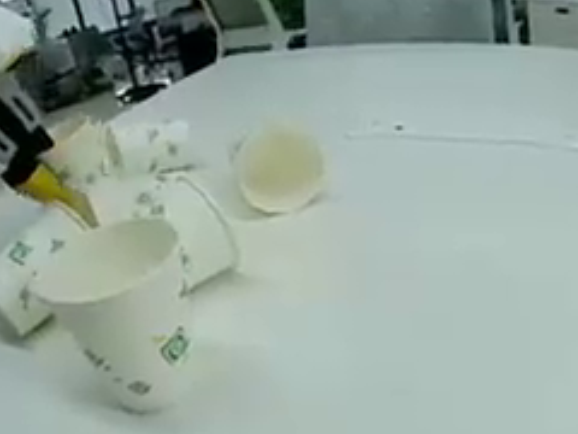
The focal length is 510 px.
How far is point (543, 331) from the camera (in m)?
0.245
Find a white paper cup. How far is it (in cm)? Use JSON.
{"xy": [124, 290], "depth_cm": 21.7}
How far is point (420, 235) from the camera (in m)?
0.355
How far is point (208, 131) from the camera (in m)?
0.672
